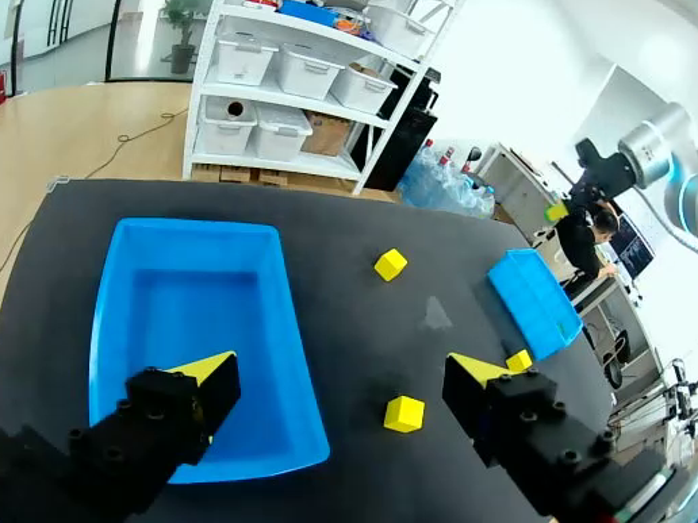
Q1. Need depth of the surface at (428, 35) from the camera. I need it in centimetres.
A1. 113 cm

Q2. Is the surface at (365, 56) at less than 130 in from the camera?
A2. Yes

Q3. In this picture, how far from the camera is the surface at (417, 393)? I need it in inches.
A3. 12 in

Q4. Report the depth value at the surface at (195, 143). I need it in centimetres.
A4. 130 cm

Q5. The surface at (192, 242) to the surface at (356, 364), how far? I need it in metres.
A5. 0.22 m

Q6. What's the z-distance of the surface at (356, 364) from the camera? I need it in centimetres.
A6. 31 cm

